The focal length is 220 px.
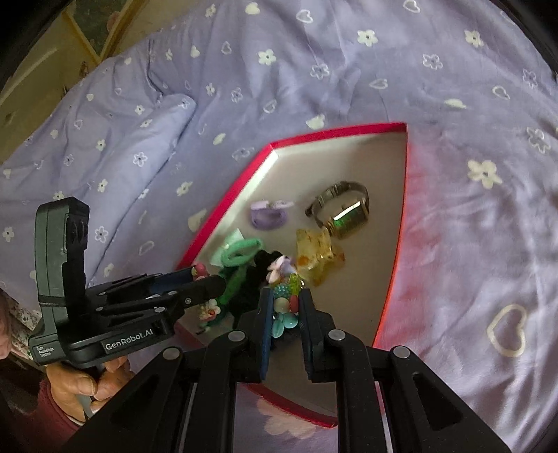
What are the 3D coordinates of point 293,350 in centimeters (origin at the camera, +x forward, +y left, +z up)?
(13.2, -0.7, -7.6)

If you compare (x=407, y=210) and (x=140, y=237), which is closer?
(x=407, y=210)

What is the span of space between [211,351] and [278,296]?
0.059 meters

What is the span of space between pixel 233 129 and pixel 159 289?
0.411m

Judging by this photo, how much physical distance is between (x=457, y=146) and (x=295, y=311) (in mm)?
241

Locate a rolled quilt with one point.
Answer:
[104, 156]

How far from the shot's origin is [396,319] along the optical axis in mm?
116

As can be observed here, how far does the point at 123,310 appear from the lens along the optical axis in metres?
0.109

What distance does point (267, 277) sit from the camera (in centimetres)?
14.0

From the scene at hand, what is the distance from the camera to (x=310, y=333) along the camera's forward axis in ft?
0.265

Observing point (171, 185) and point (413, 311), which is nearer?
point (413, 311)

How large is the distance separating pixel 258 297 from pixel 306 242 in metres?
0.055

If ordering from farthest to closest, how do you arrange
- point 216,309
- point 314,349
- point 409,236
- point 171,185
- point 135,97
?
point 135,97
point 171,185
point 216,309
point 409,236
point 314,349

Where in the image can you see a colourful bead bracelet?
(284,310)

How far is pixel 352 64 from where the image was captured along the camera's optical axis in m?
0.315

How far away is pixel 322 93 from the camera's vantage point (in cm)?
34.8

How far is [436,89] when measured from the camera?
21.4 centimetres

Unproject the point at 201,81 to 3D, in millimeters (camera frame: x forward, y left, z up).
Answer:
(508, 261, 501)

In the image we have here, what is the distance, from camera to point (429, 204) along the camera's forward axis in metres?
0.153
